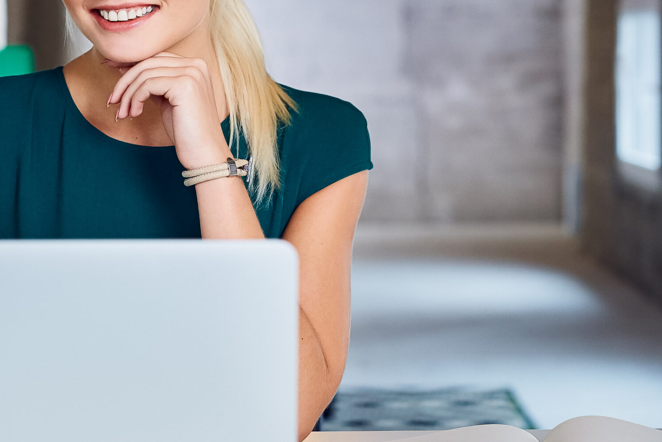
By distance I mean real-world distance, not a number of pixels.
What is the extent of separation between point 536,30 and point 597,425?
28.1 ft

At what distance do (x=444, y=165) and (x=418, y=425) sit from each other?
5.59m

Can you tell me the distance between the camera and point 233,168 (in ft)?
3.95

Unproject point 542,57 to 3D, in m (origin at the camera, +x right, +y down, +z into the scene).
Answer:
(1.84, -1.42, 9.36)

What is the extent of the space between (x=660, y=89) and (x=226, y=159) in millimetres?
5397

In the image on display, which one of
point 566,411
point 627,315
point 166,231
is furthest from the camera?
point 627,315

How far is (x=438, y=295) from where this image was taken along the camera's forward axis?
21.1 feet

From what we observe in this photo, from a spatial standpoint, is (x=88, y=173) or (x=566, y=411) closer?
(x=88, y=173)

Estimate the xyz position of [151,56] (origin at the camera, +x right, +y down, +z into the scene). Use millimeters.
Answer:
(-221, -201, 1293)

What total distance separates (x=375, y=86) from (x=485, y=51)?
100 cm

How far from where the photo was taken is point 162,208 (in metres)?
1.42

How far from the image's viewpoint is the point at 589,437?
1057 millimetres

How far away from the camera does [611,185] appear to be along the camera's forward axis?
23.9ft

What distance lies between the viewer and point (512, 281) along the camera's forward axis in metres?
6.86

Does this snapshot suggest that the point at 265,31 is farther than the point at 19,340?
Yes

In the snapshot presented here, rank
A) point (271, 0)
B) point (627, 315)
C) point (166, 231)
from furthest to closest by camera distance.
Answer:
1. point (271, 0)
2. point (627, 315)
3. point (166, 231)

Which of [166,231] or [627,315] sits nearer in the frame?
[166,231]

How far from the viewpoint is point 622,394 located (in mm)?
4396

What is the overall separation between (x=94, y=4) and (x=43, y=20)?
758cm

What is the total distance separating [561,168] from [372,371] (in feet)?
16.9

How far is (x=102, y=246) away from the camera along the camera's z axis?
69 centimetres

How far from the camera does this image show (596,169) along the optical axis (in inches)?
300

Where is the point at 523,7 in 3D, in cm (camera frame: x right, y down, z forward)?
(167, -185, 929)
